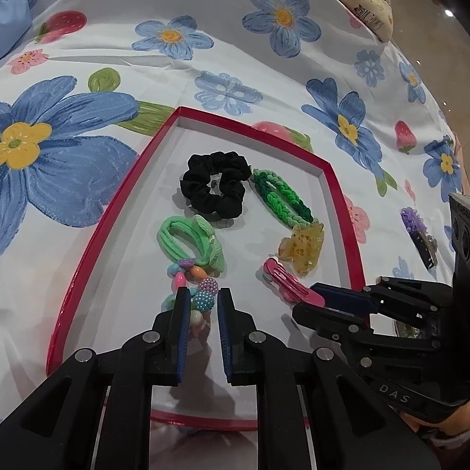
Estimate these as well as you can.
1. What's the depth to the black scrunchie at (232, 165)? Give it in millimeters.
I'd say 201 mm.
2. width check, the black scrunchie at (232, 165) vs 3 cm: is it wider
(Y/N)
Y.
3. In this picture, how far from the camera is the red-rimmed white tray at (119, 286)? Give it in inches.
The camera is 5.3 in from the red-rimmed white tray at (119, 286).
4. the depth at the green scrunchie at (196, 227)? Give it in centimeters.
Close to 16.2 cm.
